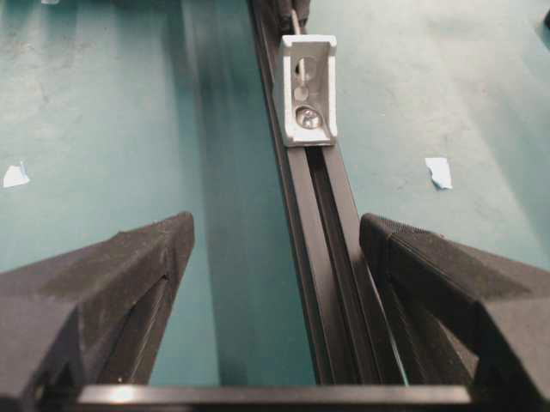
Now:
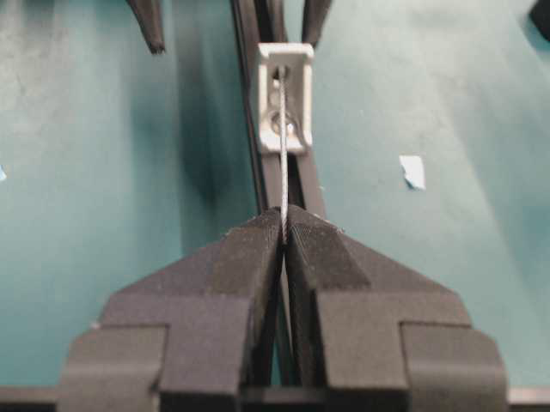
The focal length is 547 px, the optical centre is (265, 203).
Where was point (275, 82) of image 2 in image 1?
[298, 76]
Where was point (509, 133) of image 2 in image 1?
[534, 134]
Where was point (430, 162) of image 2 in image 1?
[456, 163]
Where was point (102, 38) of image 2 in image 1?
[124, 49]
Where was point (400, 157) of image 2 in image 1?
[426, 159]
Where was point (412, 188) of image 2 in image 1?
[440, 189]
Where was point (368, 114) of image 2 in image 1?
[390, 118]
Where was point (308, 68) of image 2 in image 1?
[331, 60]
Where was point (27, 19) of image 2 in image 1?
[50, 32]
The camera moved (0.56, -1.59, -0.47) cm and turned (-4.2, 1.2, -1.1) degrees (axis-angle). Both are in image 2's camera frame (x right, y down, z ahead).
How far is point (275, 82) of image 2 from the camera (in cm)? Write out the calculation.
Same point in image 1: (298, 76)
Lens distortion: small
With the camera's turn undone = (298, 76) rotated by (4.2, -1.2, 1.1) degrees = (290, 34)
Shift in y = 34 − 82 = -48 px
Pixels from centre = 34 − 203 = -169 px
Depth = (focal length × move down − pixels from centre × move ahead) ÷ shift = (547 × (-1.59) − (-169) × (-0.47)) ÷ (-48) = (-869.73 − 79.43) ÷ (-48) = -949.16 ÷ (-48) = 19.8 cm
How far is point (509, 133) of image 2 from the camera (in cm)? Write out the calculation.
Same point in image 1: (534, 134)
Lens distortion: small
With the camera's turn undone = (534, 134) rotated by (4.2, -1.2, 1.1) degrees = (525, 99)
Shift in y = 99 − 133 = -34 px
Pixels from centre = 99 − 203 = -104 px
Depth = (focal length × move down − pixels from centre × move ahead) ÷ shift = (547 × (-1.59) − (-104) × (-0.47)) ÷ (-34) = (-869.73 − 48.88) ÷ (-34) = -918.61 ÷ (-34) = 27.0 cm
